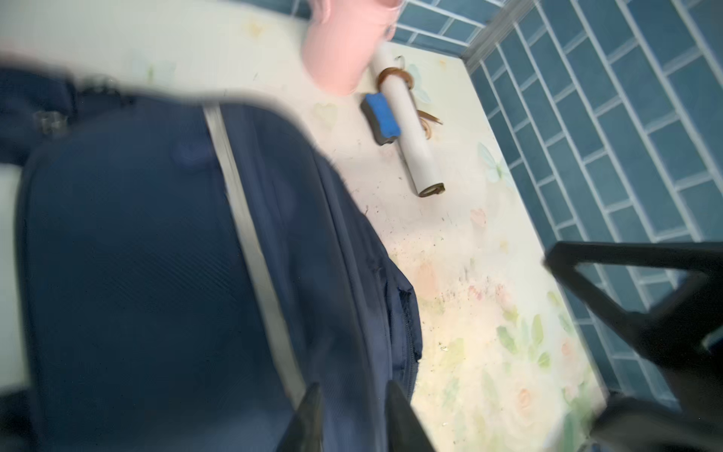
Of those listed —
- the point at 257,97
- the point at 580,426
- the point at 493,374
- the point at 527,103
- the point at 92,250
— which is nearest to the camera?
the point at 92,250

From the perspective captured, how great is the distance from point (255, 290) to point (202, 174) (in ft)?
0.23

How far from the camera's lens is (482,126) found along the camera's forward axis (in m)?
0.53

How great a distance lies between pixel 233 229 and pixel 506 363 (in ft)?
1.36

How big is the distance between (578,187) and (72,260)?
0.71 m

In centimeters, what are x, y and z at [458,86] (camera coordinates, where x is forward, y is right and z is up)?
(53.2, 22.3, 31.1)

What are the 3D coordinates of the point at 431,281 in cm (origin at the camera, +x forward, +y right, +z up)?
(35.4, 11.1, -4.8)

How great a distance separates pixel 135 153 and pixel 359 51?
287mm

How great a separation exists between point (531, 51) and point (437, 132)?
11.55 inches

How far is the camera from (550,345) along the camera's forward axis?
17.11 inches

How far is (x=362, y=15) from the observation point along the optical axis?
0.28 meters

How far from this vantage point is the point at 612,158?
1.502 ft

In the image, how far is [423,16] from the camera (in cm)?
48.3

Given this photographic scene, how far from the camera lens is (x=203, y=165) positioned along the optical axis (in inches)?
5.72

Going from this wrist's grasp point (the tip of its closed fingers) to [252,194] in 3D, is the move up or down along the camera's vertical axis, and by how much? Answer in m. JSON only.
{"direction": "up", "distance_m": 0.078}

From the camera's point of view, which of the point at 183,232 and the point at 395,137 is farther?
the point at 395,137

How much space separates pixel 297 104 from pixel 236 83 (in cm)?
7.3

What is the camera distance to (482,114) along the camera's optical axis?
0.55 meters

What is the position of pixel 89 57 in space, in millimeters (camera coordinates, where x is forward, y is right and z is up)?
(244, -252, 170)

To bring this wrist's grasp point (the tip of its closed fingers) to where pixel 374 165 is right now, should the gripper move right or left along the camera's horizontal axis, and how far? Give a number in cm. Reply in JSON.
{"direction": "right", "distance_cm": 3.3}

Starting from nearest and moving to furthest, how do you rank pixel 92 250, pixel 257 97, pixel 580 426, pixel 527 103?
1. pixel 92 250
2. pixel 257 97
3. pixel 580 426
4. pixel 527 103

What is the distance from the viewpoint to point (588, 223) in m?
0.50

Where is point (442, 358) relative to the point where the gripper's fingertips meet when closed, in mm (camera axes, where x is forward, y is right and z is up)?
(233, 117, -85)

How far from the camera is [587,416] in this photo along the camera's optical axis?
0.43 meters

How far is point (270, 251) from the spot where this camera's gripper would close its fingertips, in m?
0.08

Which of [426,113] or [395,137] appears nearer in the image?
[395,137]
